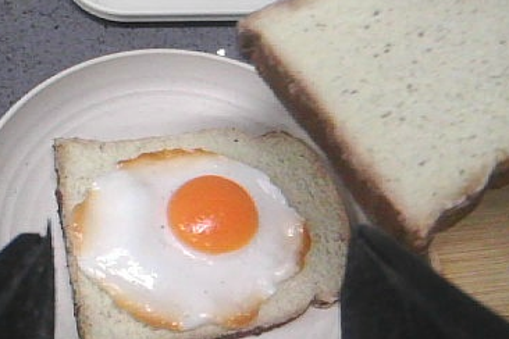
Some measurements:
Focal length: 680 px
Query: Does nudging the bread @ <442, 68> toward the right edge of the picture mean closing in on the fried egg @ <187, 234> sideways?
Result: no
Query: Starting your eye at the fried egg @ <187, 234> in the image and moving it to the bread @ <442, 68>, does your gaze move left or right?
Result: right
